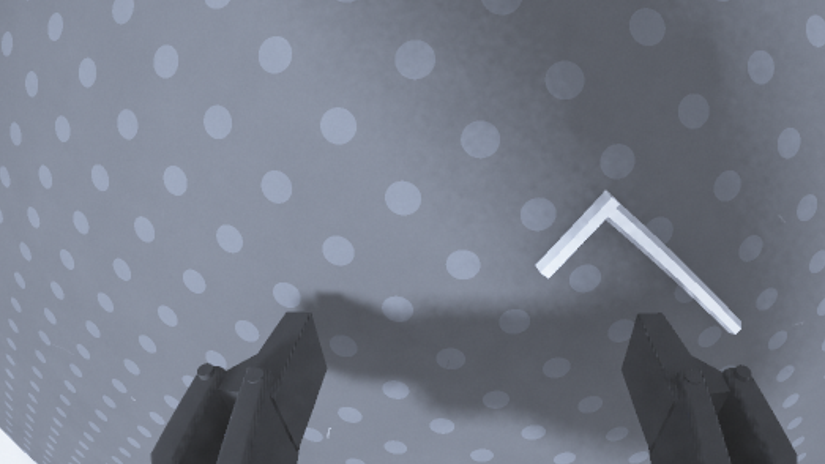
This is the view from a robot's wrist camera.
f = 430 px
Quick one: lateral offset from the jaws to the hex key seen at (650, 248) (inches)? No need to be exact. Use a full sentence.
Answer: Taken left-right from the claw, the hex key seen at (650, 248) is located 2in right.
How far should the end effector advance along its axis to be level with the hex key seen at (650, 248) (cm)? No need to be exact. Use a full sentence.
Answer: The axial distance from the jaws to the hex key seen at (650, 248) is 1cm.
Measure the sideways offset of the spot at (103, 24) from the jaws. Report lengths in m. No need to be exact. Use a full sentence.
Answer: Measured left/right from the fingertips, the spot at (103, 24) sits 0.11m left.
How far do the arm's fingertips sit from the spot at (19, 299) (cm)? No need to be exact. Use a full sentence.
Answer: The distance separating the spot at (19, 299) from the fingertips is 24cm.
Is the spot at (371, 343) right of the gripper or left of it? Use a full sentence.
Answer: Measured against the claw, the spot at (371, 343) lies left.
